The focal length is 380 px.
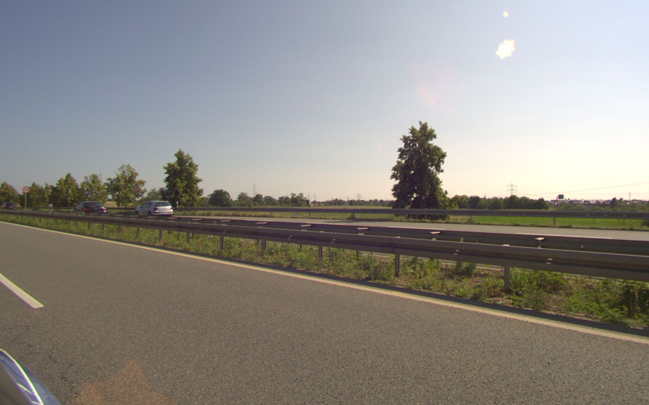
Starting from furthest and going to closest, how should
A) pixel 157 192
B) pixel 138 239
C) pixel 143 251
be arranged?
1. pixel 157 192
2. pixel 138 239
3. pixel 143 251

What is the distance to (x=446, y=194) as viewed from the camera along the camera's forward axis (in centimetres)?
2620

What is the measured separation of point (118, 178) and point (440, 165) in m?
45.0

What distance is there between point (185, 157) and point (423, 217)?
30762 mm

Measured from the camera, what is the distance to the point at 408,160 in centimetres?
2615

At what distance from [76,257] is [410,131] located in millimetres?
21510

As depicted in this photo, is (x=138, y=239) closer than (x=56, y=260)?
No

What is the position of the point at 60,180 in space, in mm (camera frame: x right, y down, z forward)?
(-50885, -4285, 73147)

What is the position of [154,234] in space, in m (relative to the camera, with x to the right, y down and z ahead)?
(-6.73, 1.25, 15.08)

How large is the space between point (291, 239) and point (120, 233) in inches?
453

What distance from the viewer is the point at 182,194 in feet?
146

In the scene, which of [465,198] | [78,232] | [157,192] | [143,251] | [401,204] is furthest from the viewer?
[157,192]

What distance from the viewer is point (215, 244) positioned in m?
11.9

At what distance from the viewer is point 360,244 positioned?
7.36 meters

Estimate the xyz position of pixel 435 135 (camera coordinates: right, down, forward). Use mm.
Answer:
(7788, -4530, 26113)

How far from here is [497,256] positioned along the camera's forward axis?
18.7 ft

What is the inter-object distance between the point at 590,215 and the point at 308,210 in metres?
17.4

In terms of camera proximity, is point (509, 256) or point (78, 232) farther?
point (78, 232)

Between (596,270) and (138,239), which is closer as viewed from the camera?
(596,270)

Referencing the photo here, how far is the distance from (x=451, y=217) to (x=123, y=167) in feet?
157

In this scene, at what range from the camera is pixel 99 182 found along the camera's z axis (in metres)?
64.7

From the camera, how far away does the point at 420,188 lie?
25649mm

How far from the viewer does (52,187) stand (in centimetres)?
7305
